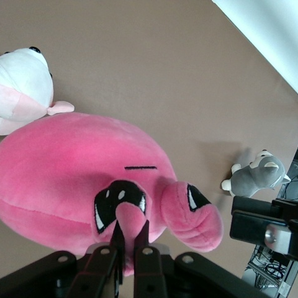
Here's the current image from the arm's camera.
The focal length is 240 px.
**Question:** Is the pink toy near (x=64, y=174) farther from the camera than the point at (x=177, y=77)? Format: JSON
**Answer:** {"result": false}

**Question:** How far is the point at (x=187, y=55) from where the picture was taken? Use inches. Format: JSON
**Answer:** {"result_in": 26.1}

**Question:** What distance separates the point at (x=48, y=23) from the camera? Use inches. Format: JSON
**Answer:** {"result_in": 18.4}

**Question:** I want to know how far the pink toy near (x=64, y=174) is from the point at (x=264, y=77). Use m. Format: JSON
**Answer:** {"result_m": 0.883}

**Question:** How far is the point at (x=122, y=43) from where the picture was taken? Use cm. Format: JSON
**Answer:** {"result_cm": 55.6}

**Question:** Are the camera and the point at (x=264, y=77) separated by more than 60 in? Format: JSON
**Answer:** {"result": false}

